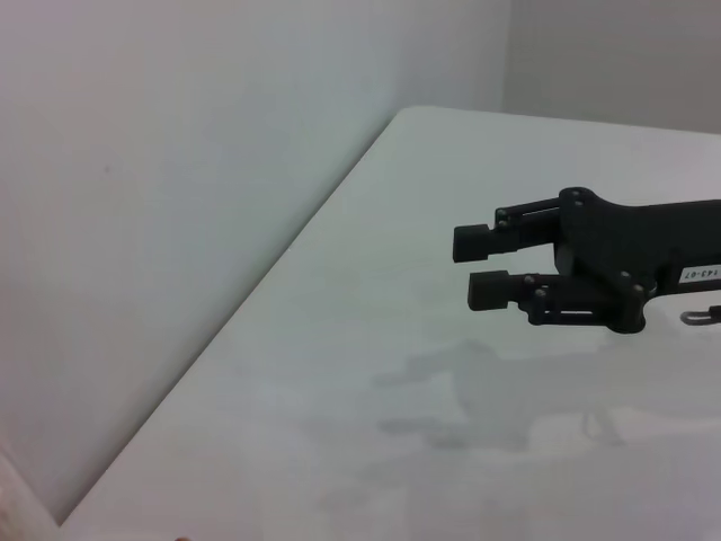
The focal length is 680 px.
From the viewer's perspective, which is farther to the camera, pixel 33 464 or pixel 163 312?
pixel 163 312

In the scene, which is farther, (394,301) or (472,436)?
(394,301)

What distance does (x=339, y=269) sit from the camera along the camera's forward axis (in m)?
0.54

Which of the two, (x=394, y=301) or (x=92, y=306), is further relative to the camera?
(x=394, y=301)

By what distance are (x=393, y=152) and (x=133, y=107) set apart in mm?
341

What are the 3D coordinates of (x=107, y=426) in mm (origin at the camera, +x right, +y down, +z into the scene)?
(-148, 92, 417)

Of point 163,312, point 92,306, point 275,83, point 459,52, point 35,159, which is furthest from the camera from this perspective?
point 459,52

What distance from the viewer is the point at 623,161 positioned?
646mm

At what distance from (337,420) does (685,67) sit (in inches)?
34.32

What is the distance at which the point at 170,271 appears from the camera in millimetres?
442

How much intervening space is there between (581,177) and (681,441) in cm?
29.2

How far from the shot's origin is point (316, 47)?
1.816 ft

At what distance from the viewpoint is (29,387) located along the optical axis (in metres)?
0.35

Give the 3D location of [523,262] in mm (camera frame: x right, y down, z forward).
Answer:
(132, -9, 530)

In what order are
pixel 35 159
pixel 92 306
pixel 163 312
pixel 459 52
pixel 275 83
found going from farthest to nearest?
pixel 459 52, pixel 275 83, pixel 163 312, pixel 92 306, pixel 35 159

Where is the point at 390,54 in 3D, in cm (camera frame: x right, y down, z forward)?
(3.8, -22.2, 69.8)

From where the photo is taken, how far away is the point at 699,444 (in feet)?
1.31

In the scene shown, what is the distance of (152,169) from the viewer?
404mm

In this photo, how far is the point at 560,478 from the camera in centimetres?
38.5

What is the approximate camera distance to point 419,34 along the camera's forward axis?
0.76 meters

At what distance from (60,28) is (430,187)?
0.37 meters

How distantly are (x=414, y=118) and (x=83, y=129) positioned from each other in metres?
0.44

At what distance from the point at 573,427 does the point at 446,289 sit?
0.472 feet
